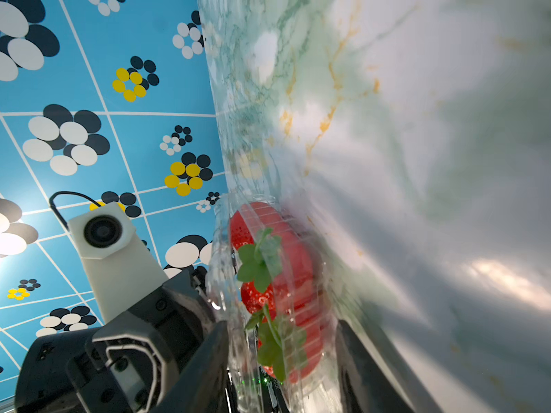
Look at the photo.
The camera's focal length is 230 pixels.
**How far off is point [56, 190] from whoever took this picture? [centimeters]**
40.6 cm

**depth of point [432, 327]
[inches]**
2.5 in

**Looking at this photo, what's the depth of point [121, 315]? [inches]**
6.0 in

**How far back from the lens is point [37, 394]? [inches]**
7.0 in

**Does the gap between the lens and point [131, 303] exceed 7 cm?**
yes

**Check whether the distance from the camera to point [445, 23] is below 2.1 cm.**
no

